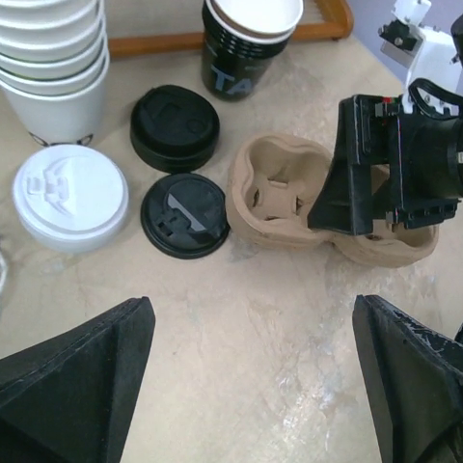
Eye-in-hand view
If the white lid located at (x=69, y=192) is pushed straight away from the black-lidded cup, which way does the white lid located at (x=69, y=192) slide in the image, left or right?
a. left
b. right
a
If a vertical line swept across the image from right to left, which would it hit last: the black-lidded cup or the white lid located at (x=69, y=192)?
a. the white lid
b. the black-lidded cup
a
